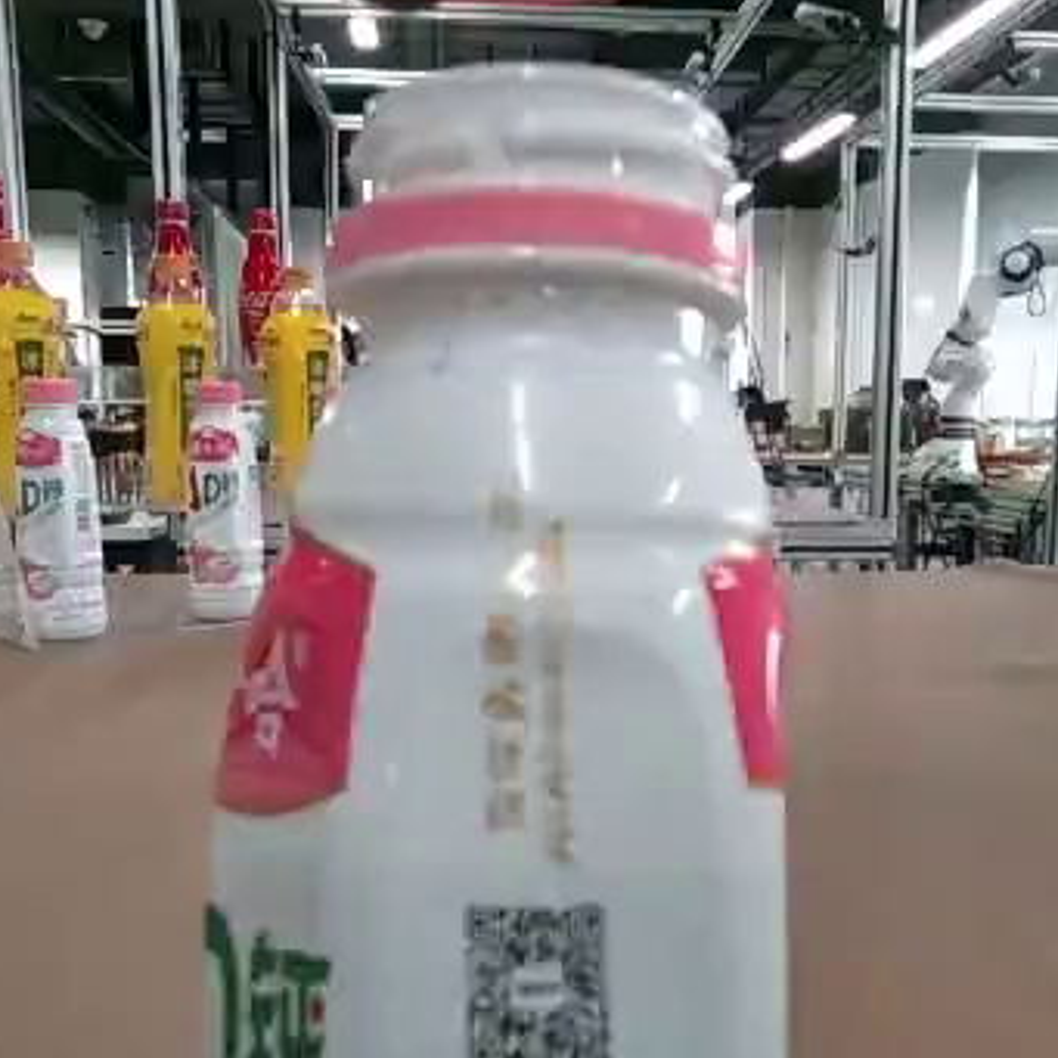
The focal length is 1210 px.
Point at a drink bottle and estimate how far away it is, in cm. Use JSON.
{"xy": [497, 895], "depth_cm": 9.8}
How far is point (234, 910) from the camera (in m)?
0.104
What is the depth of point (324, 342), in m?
1.124
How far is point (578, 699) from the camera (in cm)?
10.0
